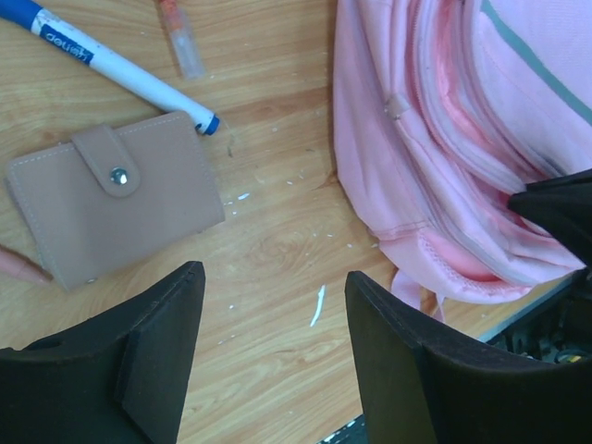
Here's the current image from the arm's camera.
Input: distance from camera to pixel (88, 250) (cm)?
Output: 22.0 centimeters
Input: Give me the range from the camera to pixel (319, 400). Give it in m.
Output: 0.323 meters
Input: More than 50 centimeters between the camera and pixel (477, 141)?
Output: no
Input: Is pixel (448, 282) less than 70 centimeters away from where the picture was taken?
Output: yes
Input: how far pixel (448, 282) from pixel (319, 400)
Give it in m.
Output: 0.139 meters
